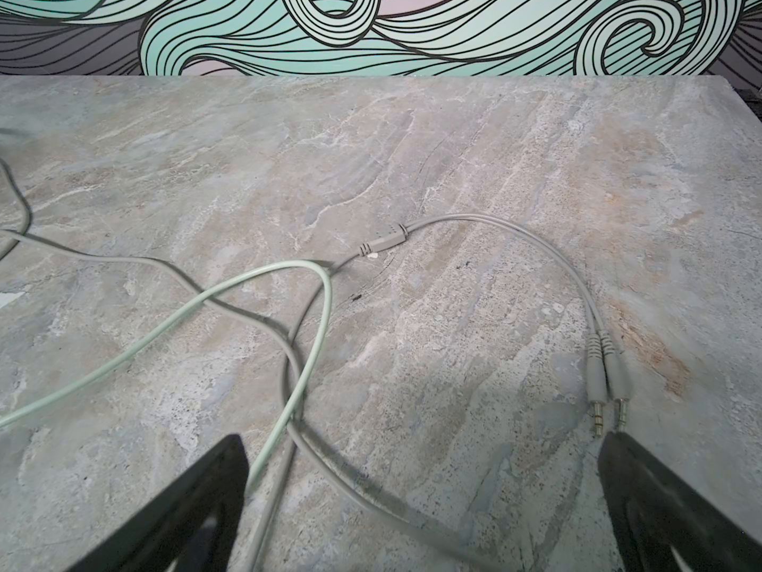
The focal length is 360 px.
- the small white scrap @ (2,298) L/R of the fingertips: left
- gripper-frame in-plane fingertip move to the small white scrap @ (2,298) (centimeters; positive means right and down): (-28, 5)
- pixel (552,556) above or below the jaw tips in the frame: below
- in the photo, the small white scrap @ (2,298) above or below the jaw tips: above
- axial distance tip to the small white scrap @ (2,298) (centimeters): 14
